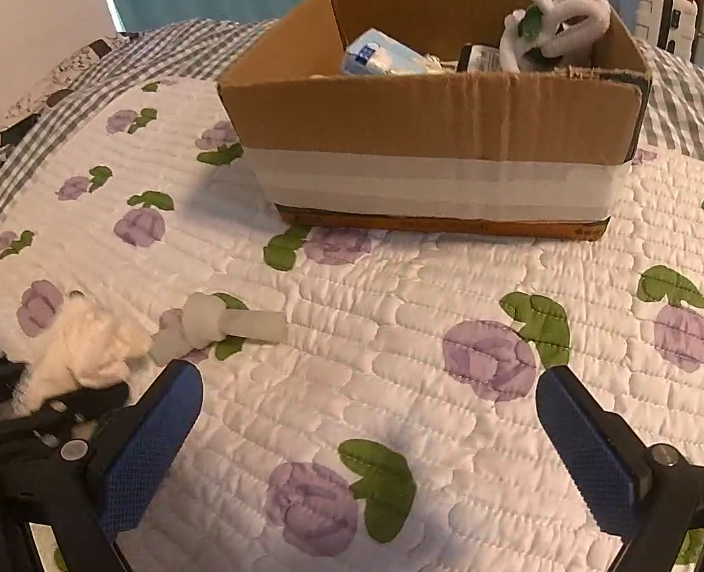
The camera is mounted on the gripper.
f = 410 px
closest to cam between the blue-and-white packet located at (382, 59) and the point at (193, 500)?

The point at (193, 500).

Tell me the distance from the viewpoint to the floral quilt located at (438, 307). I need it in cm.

Approximately 20.7 centimeters.

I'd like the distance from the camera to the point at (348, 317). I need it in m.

Approximately 0.218 meters.

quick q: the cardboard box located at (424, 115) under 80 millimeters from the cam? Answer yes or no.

No.

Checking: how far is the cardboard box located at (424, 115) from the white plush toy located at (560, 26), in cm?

Approximately 11.7 centimeters.

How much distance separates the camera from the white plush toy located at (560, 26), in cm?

Approximately 17.8 centimeters.

